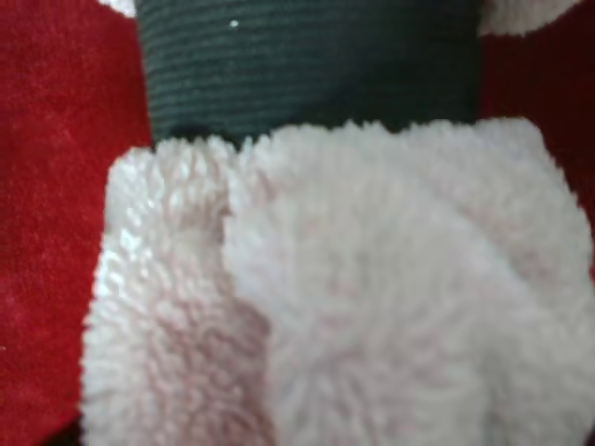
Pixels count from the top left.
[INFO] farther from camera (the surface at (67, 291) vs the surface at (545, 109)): The surface at (67, 291).
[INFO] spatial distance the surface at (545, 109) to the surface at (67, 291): 14.2 cm.
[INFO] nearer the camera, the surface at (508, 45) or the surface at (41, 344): The surface at (508, 45).
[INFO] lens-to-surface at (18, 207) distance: 17.3 cm.
